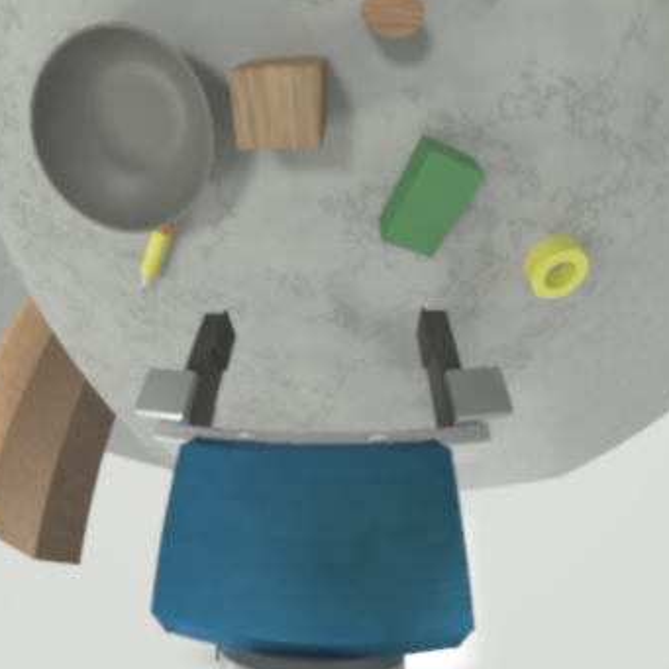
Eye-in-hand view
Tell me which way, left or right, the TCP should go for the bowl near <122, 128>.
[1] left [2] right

1

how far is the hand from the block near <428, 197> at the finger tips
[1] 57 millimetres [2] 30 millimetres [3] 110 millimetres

3

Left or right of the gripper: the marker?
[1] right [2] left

2

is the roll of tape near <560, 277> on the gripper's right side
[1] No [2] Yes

2

